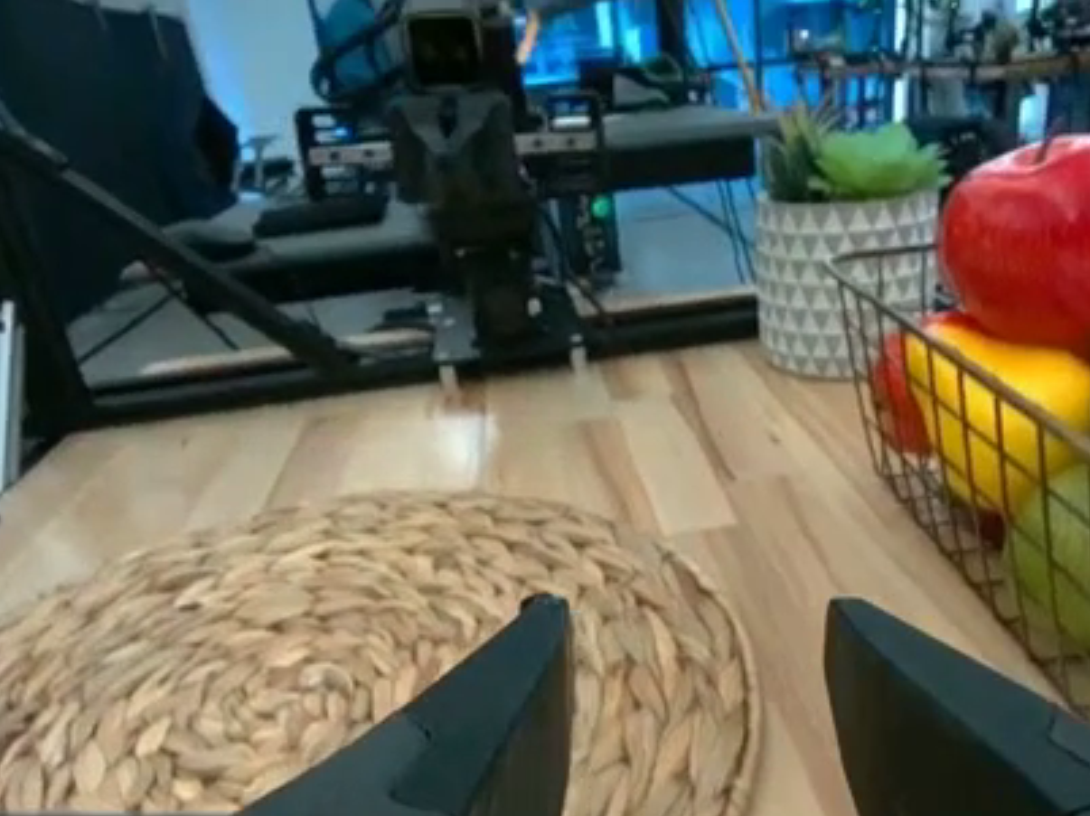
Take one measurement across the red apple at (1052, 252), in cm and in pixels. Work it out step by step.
Real size ≈ 7.9 cm
Edge pixels: (1052, 139), (1052, 345)
Size in the image = 345 − 139 = 206 px
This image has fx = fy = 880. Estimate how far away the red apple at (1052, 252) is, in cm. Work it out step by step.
Distance = focal length × real size ÷ size in the image = 880 × 7.9 ÷ 206 = 33.7 cm
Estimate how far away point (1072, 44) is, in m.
3.856
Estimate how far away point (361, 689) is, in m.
0.353
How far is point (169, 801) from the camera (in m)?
0.307
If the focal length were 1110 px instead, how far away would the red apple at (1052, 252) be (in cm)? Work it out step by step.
Distance = focal length × real size ÷ size in the image = 1110 × 7.9 ÷ 206 = 42.6 cm
